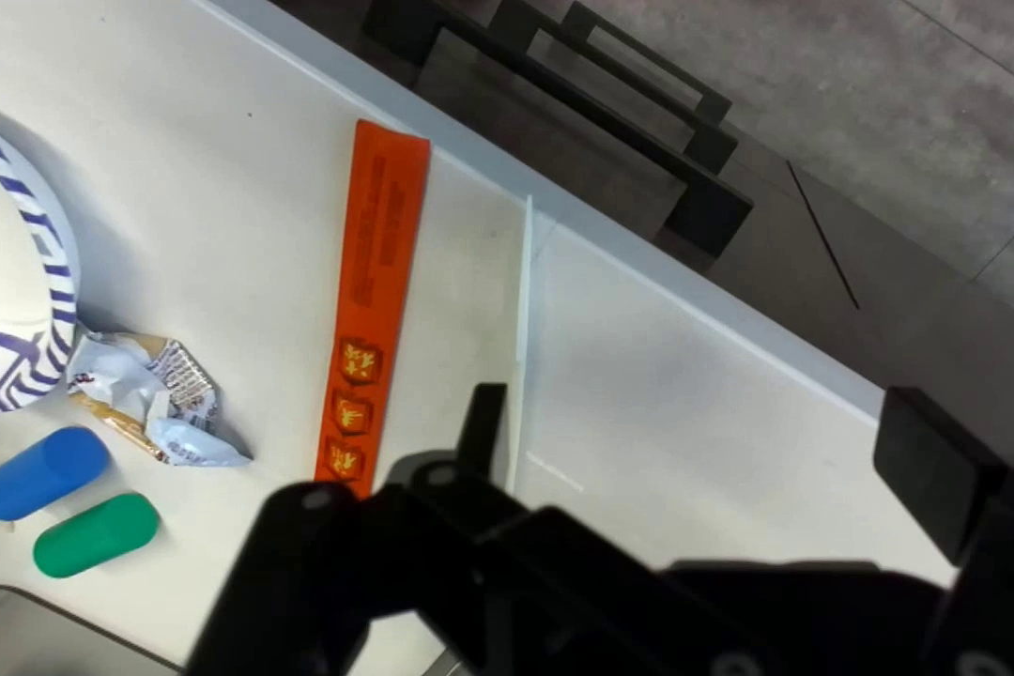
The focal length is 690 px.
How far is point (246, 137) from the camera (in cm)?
26.9
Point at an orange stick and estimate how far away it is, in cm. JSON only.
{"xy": [391, 156], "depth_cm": 25.9}
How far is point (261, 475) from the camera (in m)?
0.34
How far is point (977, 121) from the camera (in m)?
1.00
